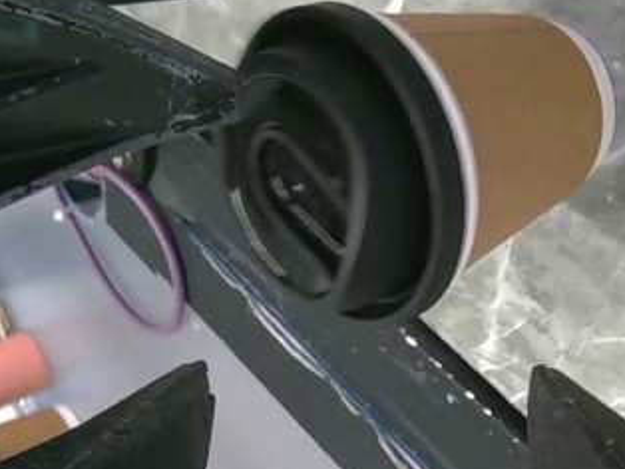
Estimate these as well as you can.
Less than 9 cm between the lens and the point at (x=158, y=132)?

no

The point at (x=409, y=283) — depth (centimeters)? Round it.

Estimated at 20 cm.

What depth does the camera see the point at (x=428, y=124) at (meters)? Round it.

0.18 m or so.

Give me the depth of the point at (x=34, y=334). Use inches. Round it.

31 in or so.

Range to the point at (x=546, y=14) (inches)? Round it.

The depth is 10 in.

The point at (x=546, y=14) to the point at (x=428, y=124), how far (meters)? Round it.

roughly 0.11 m

